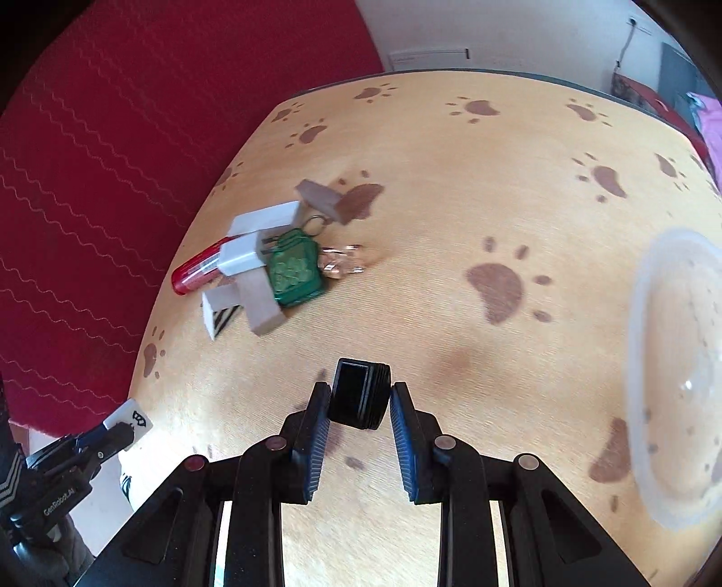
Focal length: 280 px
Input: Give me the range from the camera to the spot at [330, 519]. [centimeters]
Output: It's 15.5 centimeters away.
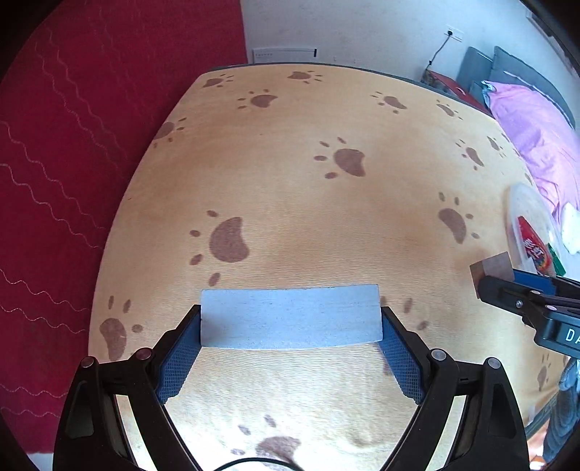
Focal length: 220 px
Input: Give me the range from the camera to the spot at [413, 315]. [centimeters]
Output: It's 16.8 centimeters away.
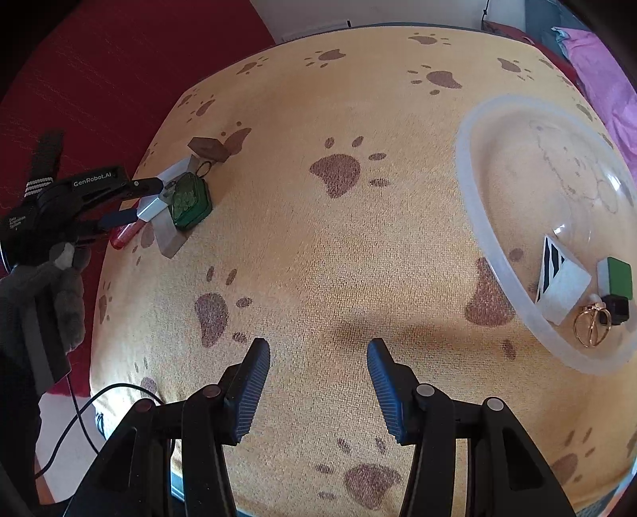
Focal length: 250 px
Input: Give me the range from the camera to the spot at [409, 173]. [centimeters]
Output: It's 16.2 centimeters away.
